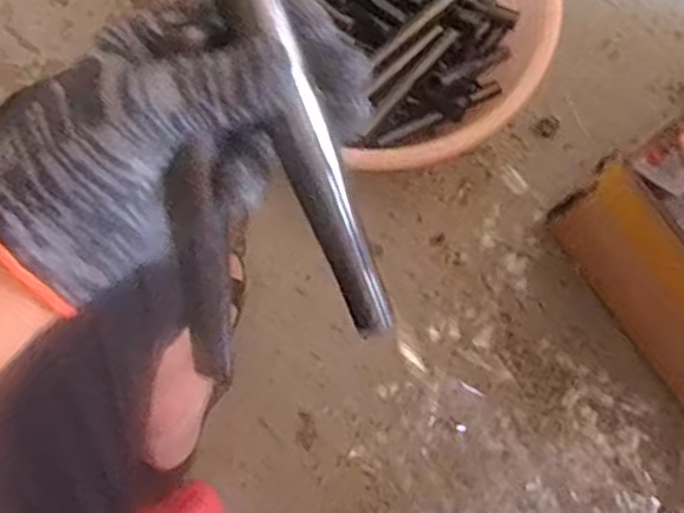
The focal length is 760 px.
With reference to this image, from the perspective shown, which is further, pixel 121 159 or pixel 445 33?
pixel 445 33

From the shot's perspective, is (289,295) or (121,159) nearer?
(121,159)

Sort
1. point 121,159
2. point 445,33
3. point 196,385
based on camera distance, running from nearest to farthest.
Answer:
point 121,159 → point 196,385 → point 445,33

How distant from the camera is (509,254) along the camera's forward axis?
0.857 m

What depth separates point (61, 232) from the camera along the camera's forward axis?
26.2cm

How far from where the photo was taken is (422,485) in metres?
0.802

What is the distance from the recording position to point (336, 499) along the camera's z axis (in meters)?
0.809

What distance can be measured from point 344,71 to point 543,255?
0.639m

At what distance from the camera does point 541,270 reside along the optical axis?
2.856ft

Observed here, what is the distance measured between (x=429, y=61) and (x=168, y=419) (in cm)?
42.9

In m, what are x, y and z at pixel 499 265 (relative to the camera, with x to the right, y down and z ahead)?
(0.171, 0.006, 0.854)

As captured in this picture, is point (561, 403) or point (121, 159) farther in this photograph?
point (561, 403)

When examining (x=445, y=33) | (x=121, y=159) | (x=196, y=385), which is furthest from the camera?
(x=445, y=33)

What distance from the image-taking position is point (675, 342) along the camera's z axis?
813 mm

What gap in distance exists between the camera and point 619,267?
837mm

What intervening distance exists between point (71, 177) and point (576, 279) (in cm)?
70.8

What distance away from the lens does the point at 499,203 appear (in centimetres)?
86.6

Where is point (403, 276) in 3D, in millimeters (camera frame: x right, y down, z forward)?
(67, 18, 866)

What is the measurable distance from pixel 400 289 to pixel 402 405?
0.124 m

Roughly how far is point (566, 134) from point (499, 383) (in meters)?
0.296

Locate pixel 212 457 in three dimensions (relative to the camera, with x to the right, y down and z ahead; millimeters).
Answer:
(-134, 201, 814)

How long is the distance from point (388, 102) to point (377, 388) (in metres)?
0.297

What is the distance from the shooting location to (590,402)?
2.702ft
